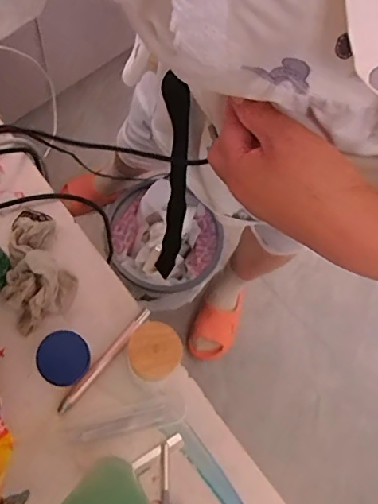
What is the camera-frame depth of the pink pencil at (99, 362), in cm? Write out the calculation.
Edges: (148, 310), (58, 413)
Physical size parallel to the image plane ~ 14.1 cm
Apparent size = sqrt((148 - 58)**2 + (413 - 310)**2) = 137 px
Focal length ~ 500 px
Depth = focal length * physical size / apparent size = 500 * 14.1 / 137 = 51.5 cm
